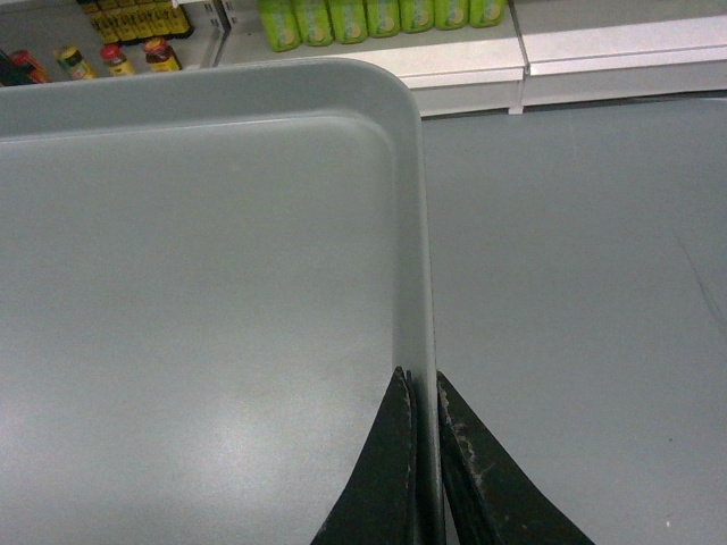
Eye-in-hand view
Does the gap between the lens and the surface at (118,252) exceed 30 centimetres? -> No.
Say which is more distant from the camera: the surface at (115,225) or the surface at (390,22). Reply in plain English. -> The surface at (390,22) is further.
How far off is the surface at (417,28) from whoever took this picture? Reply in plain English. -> That's 130.4 centimetres.
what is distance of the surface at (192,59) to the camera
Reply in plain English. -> 140.4 centimetres from the camera.
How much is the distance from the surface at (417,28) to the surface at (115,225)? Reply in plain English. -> Around 138.4 centimetres, point to point.
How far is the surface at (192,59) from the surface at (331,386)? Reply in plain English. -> Best guess: 158.2 centimetres.
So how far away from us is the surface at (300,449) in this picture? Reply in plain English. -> The camera is 9.8 centimetres from the surface at (300,449).
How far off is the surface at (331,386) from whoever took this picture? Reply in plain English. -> It's 10.4 centimetres away.
